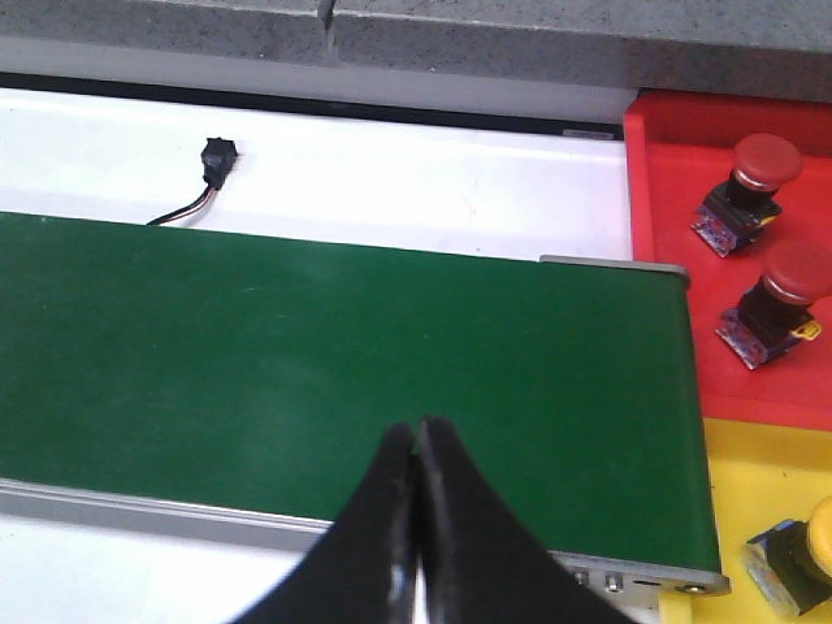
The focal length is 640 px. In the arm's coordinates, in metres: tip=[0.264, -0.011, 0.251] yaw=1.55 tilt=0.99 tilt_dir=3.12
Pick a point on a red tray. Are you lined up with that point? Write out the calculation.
Red tray: at (683, 135)
Going straight down, the gripper lands: below the image
Error right in the image ≈ 0.193 m
Error up in the image ≈ 0.327 m
Image right, in the arm's axes = (cos(yaw), sin(yaw)) = (cos(1.55), sin(1.55)) = (0.021, 1.000)
Image up, in the arm's axes = (-sin(yaw), cos(yaw)) = (-1.000, 0.021)
Move = error right · image right + error up · image up = 0.193 · (0.021, 1.000) + 0.327 · (-1.000, 0.021) = (-0.323, 0.200) m
New position = tip + move = (0.264, -0.011) + (-0.323, 0.200) = (-0.059, 0.189) m
Distance to move = √((-0.323)² + 0.200²) = 0.380 m
Lined up (within 0.02 m)? 0.380 ≥ 0.02, so no
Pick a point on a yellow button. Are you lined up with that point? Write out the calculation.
Yellow button: at (822, 514)
Going straight down, the gripper lands: below the image
Error right in the image ≈ 0.161 m
Error up in the image ≈ 0.039 m
Image right, in the arm's axes = (cos(yaw), sin(yaw)) = (cos(1.55), sin(1.55)) = (0.021, 1.000)
Image up, in the arm's axes = (-sin(yaw), cos(yaw)) = (-1.000, 0.021)
Move = error right · image right + error up · image up = 0.161 · (0.021, 1.000) + 0.039 · (-1.000, 0.021) = (-0.036, 0.162) m
New position = tip + move = (0.264, -0.011) + (-0.036, 0.162) = (0.228, 0.151) m
Distance to move = √((-0.036)² + 0.162²) = 0.166 m
Lined up (within 0.02 m)? 0.166 ≥ 0.02, so no
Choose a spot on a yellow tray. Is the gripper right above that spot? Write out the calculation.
Yellow tray: at (770, 471)
Going straight down, the gripper lands: below the image
Error right in the image ≈ 0.184 m
Error up in the image ≈ 0.085 m
Image right, in the arm's axes = (cos(yaw), sin(yaw)) = (cos(1.55), sin(1.55)) = (0.021, 1.000)
Image up, in the arm's axes = (-sin(yaw), cos(yaw)) = (-1.000, 0.021)
Move = error right · image right + error up · image up = 0.184 · (0.021, 1.000) + 0.085 · (-1.000, 0.021) = (-0.081, 0.186) m
New position = tip + move = (0.264, -0.011) + (-0.081, 0.186) = (0.183, 0.175) m
Distance to move = √((-0.081)² + 0.186²) = 0.203 m
Lined up (within 0.02 m)? 0.203 ≥ 0.02, so no
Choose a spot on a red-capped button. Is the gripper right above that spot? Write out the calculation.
Red-capped button: at (767, 159)
Going straight down, the gripper lands: below the image
Error right in the image ≈ 0.198 m
Error up in the image ≈ 0.234 m
Image right, in the arm's axes = (cos(yaw), sin(yaw)) = (cos(1.55), sin(1.55)) = (0.021, 1.000)
Image up, in the arm's axes = (-sin(yaw), cos(yaw)) = (-1.000, 0.021)
Move = error right · image right + error up · image up = 0.198 · (0.021, 1.000) + 0.234 · (-1.000, 0.021) = (-0.230, 0.203) m
New position = tip + move = (0.264, -0.011) + (-0.230, 0.203) = (0.034, 0.192) m
Distance to move = √((-0.230)² + 0.203²) = 0.307 m
Lined up (within 0.02 m)? 0.307 ≥ 0.02, so no
